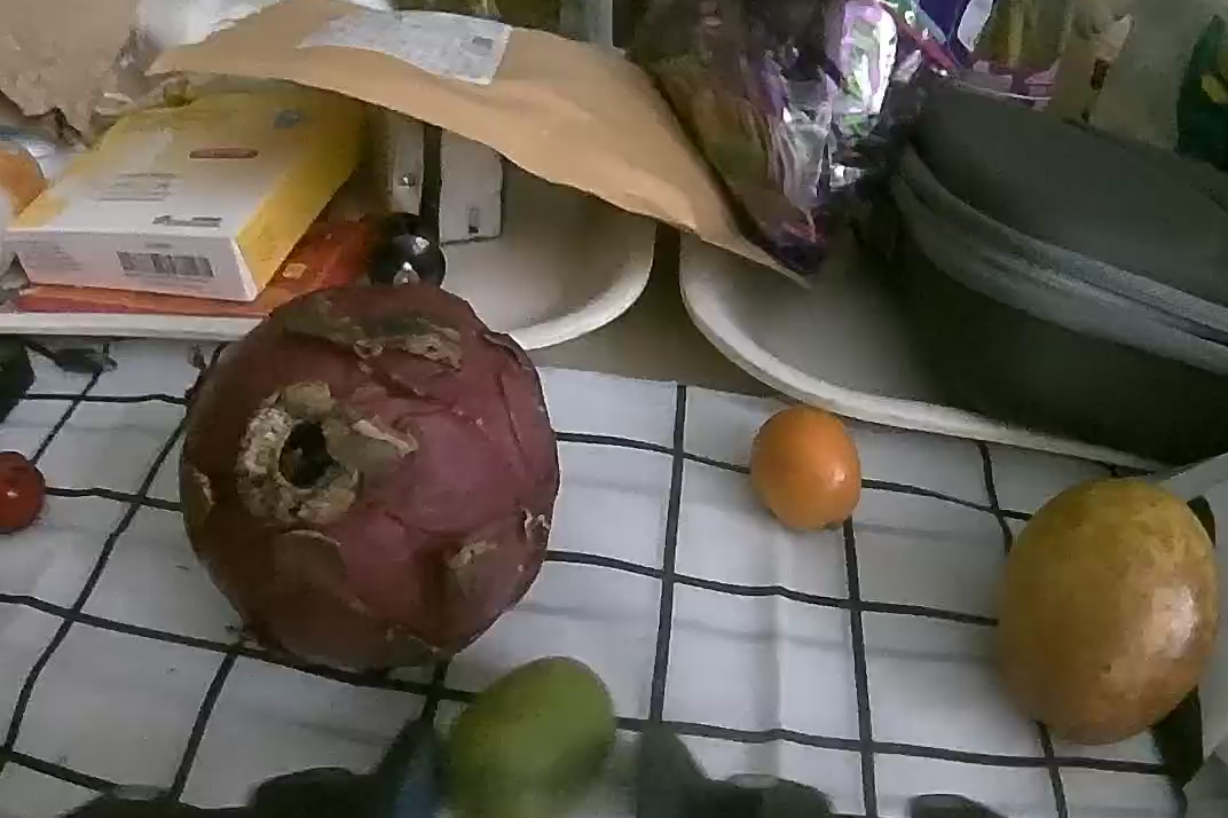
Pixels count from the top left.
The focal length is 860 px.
Question: Reading the photo row by row from the bottom, which of the brown oblong fruit at (1107, 636) or the pomegranate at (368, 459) would you reach first?
Answer: the brown oblong fruit

Question: Suppose the lens faces north horizontally: is the brown oblong fruit at (1107, 636) more to the east or west of the image centre?
Answer: east

Question: If the camera fired its flash, would the small orange at (808, 465) catch more of that light than the pomegranate?
Answer: no

Question: If the image were flipped left-to-right, on which side of the small orange at (808, 465) would the pomegranate be, left or right?
Answer: right

Question: Is it false that the small orange at (808, 465) is closer to the camera than the pomegranate?
Answer: yes

Question: Suppose the right side of the image were blacked out. Would the brown oblong fruit at (1107, 636) be hidden?
Answer: yes

